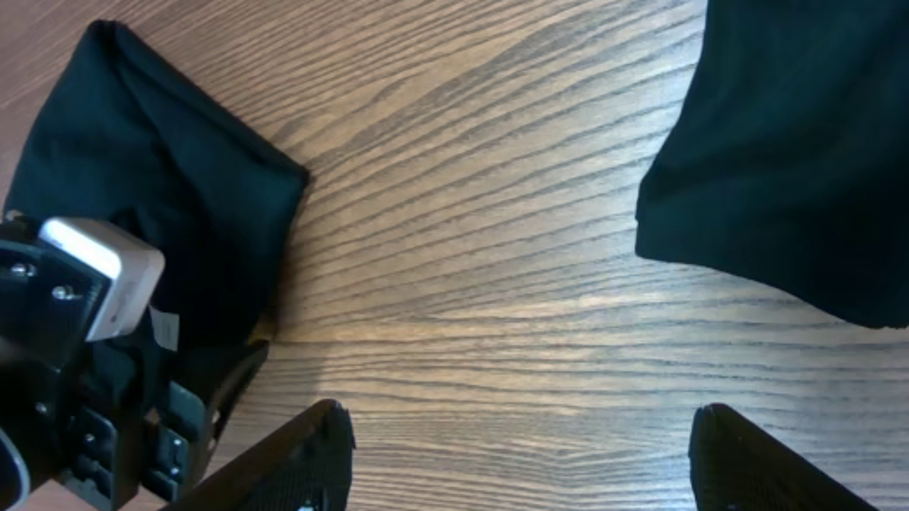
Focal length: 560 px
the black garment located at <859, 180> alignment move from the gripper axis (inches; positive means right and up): 5, 0
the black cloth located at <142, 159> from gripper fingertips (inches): 14
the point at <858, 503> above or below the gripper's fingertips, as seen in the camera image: below
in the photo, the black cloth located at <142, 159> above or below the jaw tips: above
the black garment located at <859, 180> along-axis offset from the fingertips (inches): 4
